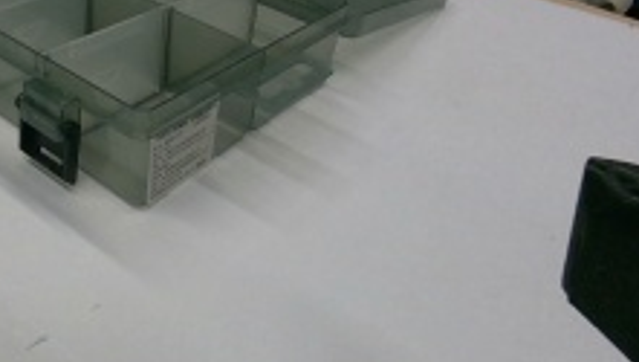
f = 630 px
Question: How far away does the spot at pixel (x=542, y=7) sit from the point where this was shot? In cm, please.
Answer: Depth: 41.6 centimetres.

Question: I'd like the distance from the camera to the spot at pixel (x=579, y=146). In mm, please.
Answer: That's 294 millimetres.

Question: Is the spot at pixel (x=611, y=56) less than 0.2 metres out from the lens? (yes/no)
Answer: No

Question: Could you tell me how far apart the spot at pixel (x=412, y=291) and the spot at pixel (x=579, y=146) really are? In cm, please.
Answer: Looks like 13.0 centimetres.

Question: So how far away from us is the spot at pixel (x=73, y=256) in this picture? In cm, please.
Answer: It's 18.5 centimetres away.

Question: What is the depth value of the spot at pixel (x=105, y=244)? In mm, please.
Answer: 192 millimetres.

